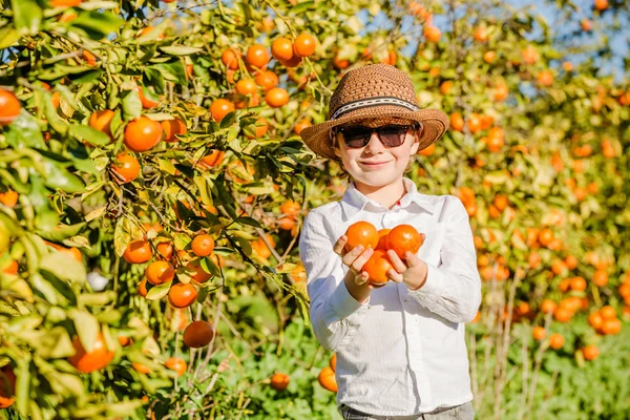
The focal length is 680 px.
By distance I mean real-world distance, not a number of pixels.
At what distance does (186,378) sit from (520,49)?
2538mm

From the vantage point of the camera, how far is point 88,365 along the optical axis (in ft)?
3.32

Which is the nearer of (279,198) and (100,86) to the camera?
(100,86)

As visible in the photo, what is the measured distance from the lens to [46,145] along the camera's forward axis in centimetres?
123

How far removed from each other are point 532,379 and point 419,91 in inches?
74.0

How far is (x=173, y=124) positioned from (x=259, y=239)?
0.99 metres

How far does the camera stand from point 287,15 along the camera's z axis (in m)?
2.59

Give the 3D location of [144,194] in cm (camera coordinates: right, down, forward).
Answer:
(-43, -4, 173)

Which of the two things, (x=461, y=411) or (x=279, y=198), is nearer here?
(x=461, y=411)

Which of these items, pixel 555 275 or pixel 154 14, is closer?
pixel 154 14

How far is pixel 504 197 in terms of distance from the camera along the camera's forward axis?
11.0 feet

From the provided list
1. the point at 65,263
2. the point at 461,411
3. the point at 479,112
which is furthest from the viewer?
the point at 479,112

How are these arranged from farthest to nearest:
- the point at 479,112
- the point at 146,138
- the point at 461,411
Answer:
the point at 479,112
the point at 461,411
the point at 146,138

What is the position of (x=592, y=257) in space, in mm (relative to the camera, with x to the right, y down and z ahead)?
(1727, 297, 4246)

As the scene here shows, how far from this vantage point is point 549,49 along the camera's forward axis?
393 centimetres

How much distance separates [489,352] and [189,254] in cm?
266

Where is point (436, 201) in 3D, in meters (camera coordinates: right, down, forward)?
(0.32, -0.02, 1.80)

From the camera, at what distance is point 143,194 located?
1721mm

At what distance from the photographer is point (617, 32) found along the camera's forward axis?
5.77 m

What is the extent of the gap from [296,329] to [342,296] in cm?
181

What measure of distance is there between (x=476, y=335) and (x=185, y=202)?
2775 millimetres

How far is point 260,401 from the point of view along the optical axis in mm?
2672

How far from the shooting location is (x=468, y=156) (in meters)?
3.37
